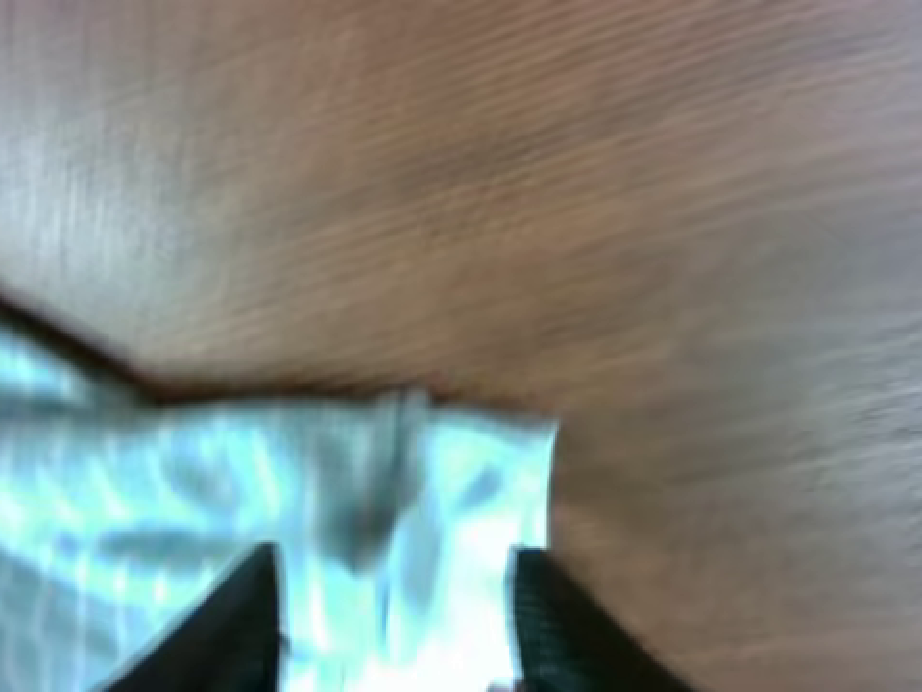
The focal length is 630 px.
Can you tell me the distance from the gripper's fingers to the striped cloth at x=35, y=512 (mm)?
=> 103 millimetres.
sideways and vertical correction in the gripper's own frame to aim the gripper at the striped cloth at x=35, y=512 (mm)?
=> Left: 89 millimetres, down: 26 millimetres.
